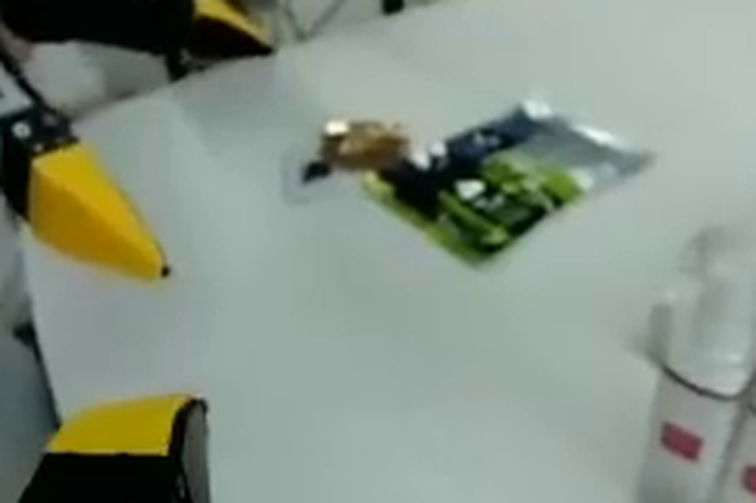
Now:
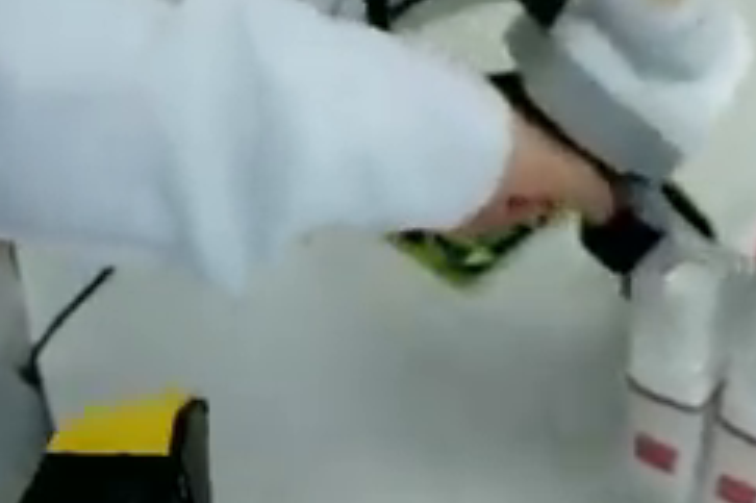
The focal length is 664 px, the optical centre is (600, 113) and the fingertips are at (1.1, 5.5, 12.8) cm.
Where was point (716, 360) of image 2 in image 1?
[755, 350]
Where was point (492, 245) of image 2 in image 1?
[508, 225]
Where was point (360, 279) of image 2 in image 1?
[375, 253]
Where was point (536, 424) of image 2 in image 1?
[553, 407]
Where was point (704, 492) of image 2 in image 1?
[727, 482]
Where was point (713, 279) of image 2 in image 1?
[755, 269]
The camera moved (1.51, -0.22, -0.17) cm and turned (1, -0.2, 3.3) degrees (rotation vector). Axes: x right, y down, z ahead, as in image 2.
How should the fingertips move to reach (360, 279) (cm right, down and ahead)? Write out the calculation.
In image 1: (375, 253)
Lens distortion: too large to triangulate
Estimated depth ≈ 34.3 cm
Right of the camera ≈ -13.3 cm
Down from the camera ≈ 9.2 cm
From the fingertips = (right, down, depth) - fingertips = (-13.3, 9.2, 34.3) - (1.1, 5.5, 12.8) = (-14.4, 3.7, 21.5) cm
Between the fingers? no
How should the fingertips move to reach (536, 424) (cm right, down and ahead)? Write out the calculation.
In image 1: (553, 407)
Lens distortion: too large to triangulate
Estimated depth ≈ 26.2 cm
Right of the camera ≈ -2.8 cm
Down from the camera ≈ 13.4 cm
From the fingertips = (right, down, depth) - fingertips = (-2.8, 13.4, 26.2) - (1.1, 5.5, 12.8) = (-3.9, 7.9, 13.4) cm
Between the fingers? no
